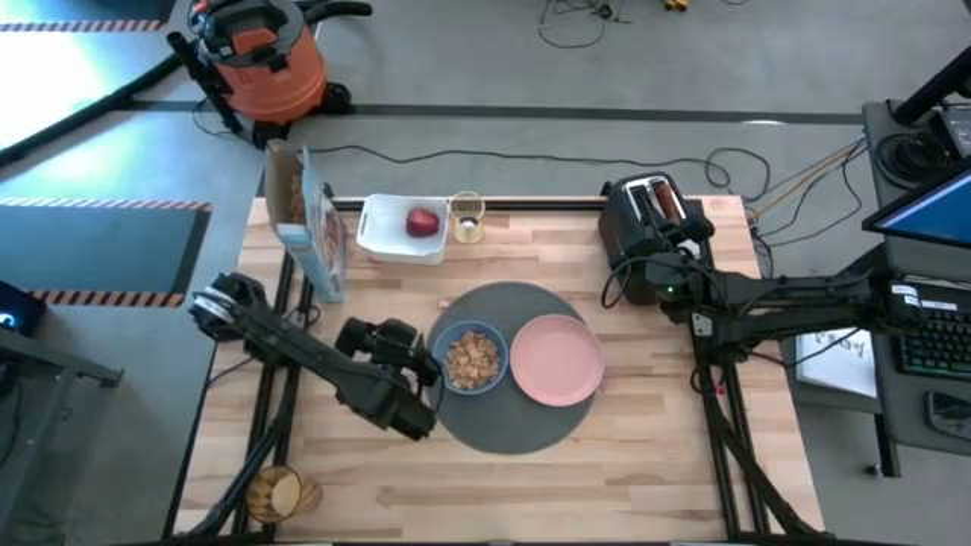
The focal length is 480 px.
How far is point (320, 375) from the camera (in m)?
0.651
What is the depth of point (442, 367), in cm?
82.4
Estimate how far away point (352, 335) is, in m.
0.813
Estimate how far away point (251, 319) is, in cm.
63.0
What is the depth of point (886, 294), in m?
0.725
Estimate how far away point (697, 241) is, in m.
0.837
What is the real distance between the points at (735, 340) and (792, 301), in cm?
17.2
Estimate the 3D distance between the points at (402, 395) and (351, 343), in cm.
15.6
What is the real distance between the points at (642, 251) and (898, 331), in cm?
38.5
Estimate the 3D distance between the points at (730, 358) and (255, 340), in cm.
81.9
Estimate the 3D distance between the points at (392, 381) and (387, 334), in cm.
11.4
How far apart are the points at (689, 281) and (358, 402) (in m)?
0.513
